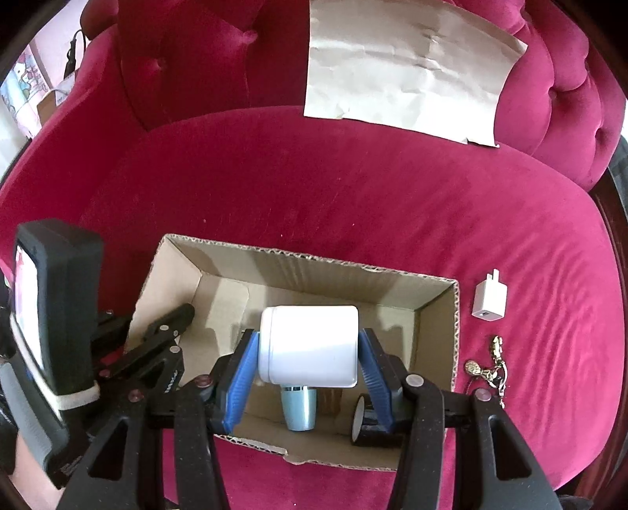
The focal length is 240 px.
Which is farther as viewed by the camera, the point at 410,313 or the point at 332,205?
the point at 332,205

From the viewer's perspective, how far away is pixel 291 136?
0.28m

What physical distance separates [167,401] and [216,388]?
0.02 metres

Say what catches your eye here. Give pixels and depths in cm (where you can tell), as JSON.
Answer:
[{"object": "small white plug adapter", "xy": [490, 300], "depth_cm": 16.6}, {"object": "white charger block", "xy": [310, 345], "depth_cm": 11.4}, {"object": "chain", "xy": [473, 368]}]

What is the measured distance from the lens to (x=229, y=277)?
207 mm

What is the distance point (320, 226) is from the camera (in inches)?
8.88

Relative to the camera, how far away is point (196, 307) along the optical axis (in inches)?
7.95

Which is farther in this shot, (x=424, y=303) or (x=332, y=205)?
(x=332, y=205)

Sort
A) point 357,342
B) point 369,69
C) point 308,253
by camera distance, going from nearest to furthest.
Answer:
point 357,342
point 308,253
point 369,69

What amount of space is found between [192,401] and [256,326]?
5.15 inches

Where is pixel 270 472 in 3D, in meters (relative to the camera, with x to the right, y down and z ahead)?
(-0.034, 0.168, 0.148)

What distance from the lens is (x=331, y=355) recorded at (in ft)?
0.37

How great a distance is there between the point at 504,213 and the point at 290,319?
282 mm

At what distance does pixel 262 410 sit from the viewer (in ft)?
0.55

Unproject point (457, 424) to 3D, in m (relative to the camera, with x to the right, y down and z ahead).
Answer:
(0.052, 0.055, 0.061)

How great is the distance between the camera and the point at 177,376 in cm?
12.0

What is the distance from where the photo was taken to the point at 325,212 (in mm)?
230

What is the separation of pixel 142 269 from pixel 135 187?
0.15 meters
